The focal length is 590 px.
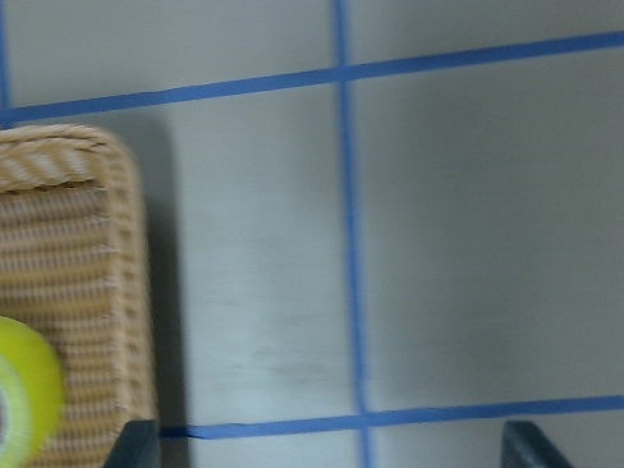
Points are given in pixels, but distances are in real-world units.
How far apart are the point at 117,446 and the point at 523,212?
338mm

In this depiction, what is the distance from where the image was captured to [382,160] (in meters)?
0.407

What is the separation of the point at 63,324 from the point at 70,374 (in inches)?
1.43

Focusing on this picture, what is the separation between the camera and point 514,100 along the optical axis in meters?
0.400

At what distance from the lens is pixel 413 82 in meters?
0.402

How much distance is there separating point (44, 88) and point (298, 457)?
319mm

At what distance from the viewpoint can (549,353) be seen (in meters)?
0.414

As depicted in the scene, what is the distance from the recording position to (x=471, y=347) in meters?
0.415

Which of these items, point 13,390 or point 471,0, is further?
point 471,0

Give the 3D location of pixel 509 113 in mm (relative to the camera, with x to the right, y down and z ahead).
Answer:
(131, -81, 401)

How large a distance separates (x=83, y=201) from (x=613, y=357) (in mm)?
379

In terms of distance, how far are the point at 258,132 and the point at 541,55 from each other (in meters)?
0.194

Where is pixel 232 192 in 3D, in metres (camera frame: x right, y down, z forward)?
(-0.056, -0.029, 0.412)

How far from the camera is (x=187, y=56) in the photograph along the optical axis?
0.406 m

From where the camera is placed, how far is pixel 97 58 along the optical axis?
40.8 centimetres

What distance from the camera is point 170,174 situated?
0.413 meters

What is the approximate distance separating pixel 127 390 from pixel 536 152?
306 millimetres

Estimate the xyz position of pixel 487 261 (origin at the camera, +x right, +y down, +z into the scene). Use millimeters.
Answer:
(119, 19, 410)

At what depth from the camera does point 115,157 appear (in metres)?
0.344

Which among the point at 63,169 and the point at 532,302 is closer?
the point at 63,169
